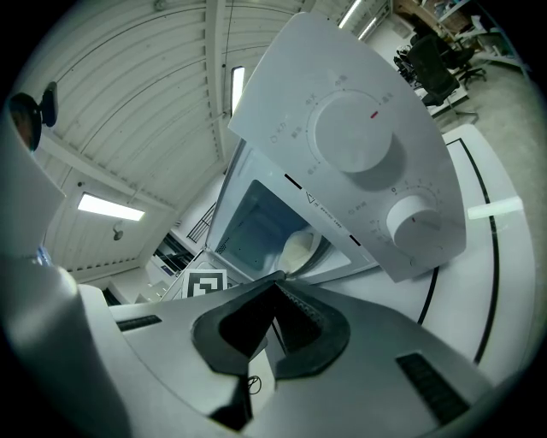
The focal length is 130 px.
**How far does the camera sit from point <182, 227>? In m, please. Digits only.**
4.016

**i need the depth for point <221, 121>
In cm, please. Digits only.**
208.6

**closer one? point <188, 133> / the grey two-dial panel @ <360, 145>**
grey two-dial panel @ <360, 145>

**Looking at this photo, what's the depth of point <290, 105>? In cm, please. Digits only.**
6.0

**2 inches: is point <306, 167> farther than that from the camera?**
yes

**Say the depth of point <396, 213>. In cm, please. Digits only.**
6.7

